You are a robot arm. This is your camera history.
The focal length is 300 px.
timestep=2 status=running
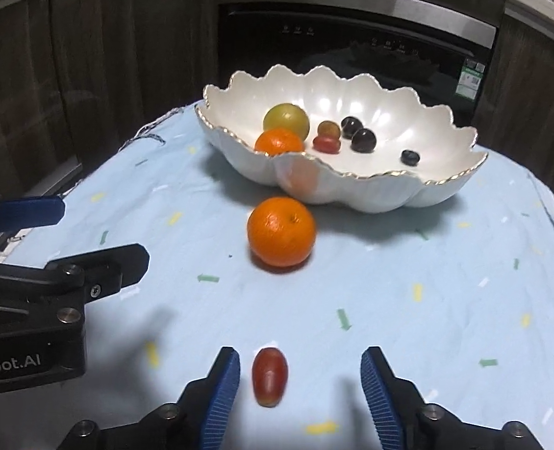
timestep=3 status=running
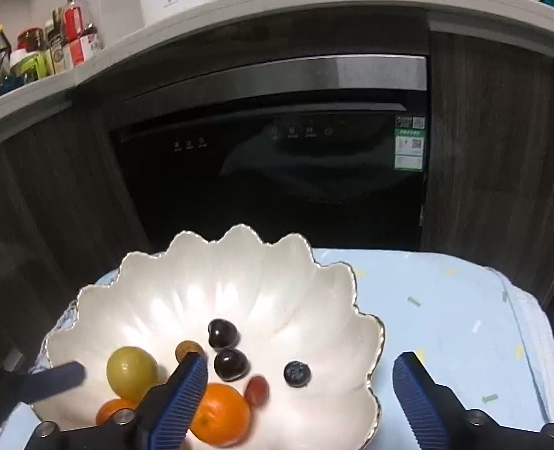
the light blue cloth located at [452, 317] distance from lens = 23.2 centimeters
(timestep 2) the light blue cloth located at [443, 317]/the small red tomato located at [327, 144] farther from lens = the small red tomato
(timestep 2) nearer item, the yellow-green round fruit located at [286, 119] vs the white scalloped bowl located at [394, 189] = the white scalloped bowl
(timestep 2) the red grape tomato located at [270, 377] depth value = 12.8 centimeters
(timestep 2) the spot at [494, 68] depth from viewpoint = 41.2 centimeters
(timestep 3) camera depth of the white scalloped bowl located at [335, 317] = 21.7 centimeters
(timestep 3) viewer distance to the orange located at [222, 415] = 16.4 centimeters
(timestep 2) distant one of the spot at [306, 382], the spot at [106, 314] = the spot at [106, 314]
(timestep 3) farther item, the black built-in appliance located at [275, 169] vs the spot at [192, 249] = the black built-in appliance located at [275, 169]
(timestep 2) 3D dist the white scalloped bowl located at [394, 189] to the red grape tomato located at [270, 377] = 13.5 centimeters
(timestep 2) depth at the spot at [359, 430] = 11.7 centimeters
